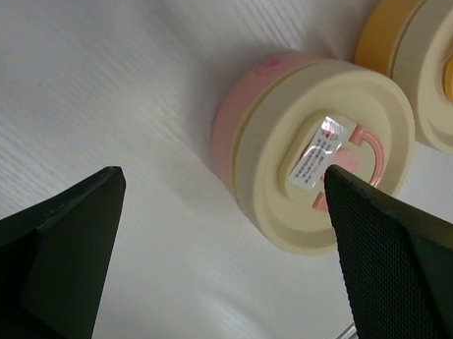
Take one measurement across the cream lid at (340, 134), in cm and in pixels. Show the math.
Physical size ≈ 11.1 cm
Edges: (249, 216), (395, 86)
Apparent size = √((395 - 249)² + (216 - 86)²) = 195 px
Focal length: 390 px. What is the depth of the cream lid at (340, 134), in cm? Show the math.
Distance = focal length × physical size / apparent size = 390 × 11.1 / 195 = 22.2 cm
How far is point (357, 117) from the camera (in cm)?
21.7
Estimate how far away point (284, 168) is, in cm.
20.8
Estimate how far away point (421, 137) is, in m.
0.244
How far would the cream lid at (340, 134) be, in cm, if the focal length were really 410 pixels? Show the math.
Distance = focal length × physical size / apparent size = 410 × 11.1 / 195 = 23.3 cm
